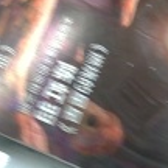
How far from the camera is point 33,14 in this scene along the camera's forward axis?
140mm

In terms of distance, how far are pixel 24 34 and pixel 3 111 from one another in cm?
3.3

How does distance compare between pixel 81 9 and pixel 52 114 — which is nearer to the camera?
pixel 52 114

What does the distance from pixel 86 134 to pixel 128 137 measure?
15mm

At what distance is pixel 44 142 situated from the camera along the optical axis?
0.396ft

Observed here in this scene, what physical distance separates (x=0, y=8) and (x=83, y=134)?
0.06m

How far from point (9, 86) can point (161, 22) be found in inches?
2.75

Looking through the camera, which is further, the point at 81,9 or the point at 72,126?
the point at 81,9

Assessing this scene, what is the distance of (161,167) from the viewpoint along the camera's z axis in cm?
12.4

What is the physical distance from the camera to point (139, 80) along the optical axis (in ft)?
0.44

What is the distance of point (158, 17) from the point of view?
14.7cm

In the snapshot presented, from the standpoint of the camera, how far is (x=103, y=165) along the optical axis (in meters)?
0.12

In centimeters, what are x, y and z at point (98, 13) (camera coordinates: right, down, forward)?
(0.6, -3.1, 14.4)

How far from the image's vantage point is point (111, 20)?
14.4cm

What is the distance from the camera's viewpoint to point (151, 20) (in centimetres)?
14.6

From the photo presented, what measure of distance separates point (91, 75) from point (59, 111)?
19 mm

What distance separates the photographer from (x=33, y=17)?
0.14 metres

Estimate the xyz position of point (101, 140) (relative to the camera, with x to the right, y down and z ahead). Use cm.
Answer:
(0.6, 2.0, 12.4)

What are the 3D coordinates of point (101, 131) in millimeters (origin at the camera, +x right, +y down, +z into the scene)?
(6, 17, 125)

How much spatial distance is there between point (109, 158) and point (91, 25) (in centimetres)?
5.5
